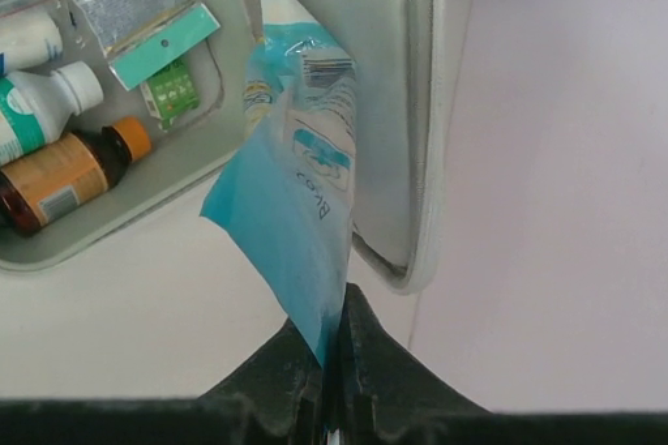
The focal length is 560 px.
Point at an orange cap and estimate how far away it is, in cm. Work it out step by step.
Position in the image: (132, 132)
Edges: (123, 119), (145, 156)
Span in the image = √((145 − 123)² + (156 − 119)²) = 43 px
True span ≈ 2.8 cm
Distance from the camera = focal length × true span / span in the image = 560 × 2.8 / 43 = 36.5 cm
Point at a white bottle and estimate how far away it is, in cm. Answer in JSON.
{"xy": [5, 119], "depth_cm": 30.9}
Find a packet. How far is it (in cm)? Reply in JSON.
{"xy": [278, 201], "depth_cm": 10.0}
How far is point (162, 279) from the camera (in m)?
0.47
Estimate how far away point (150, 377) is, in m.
0.49
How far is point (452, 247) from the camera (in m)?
0.70
